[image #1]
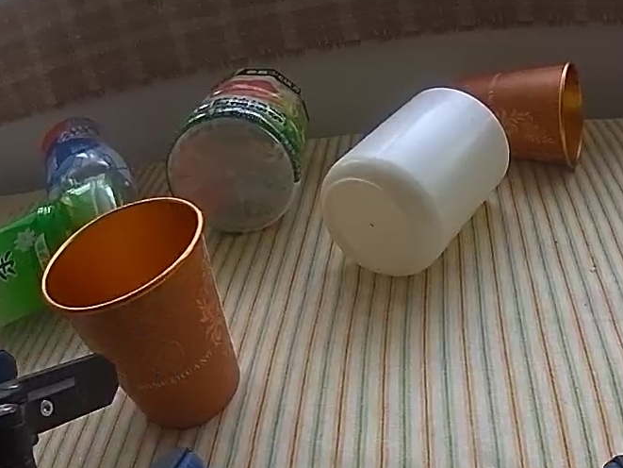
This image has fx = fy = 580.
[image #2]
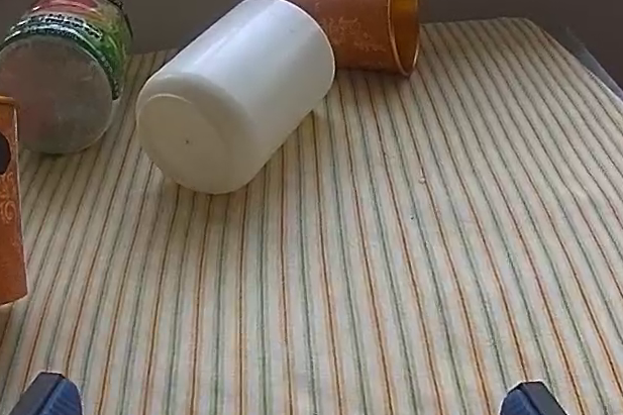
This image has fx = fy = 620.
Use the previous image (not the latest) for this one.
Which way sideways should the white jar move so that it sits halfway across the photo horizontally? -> left
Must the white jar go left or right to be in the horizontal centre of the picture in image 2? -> right
